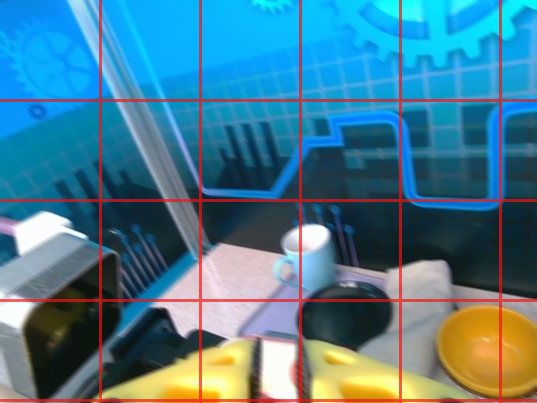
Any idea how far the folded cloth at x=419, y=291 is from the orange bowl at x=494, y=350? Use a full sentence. The real-world distance between the folded cloth at x=419, y=291 and the orange bowl at x=494, y=350 is approximately 13.6 centimeters.
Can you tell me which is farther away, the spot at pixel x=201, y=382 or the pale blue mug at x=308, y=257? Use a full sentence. Looking at the spot at pixel x=201, y=382 and the pale blue mug at x=308, y=257, the one further back is the pale blue mug at x=308, y=257.
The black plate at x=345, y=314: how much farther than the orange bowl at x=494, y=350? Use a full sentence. Relative to the orange bowl at x=494, y=350, the black plate at x=345, y=314 is further back by 15.4 centimeters.
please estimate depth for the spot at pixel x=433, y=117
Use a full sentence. The distance between the camera and the spot at pixel x=433, y=117 comes out to 50.3 centimeters.
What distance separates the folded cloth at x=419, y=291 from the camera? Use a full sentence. The camera is separated from the folded cloth at x=419, y=291 by 56.8 centimeters.
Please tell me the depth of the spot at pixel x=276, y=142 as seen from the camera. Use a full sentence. Looking through the camera, the spot at pixel x=276, y=142 is about 68.0 centimeters away.
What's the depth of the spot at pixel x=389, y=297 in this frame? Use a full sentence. The distance between the lens and the spot at pixel x=389, y=297 is 59.6 centimeters.
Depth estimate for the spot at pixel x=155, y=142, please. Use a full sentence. In camera coordinates, the spot at pixel x=155, y=142 has a depth of 85.9 centimeters.
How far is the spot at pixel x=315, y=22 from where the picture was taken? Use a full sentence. Seen from the camera, the spot at pixel x=315, y=22 lies at a depth of 53.0 centimeters.
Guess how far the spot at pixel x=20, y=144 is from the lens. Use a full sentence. From the viewpoint of this photo, the spot at pixel x=20, y=144 is 67.9 centimeters away.
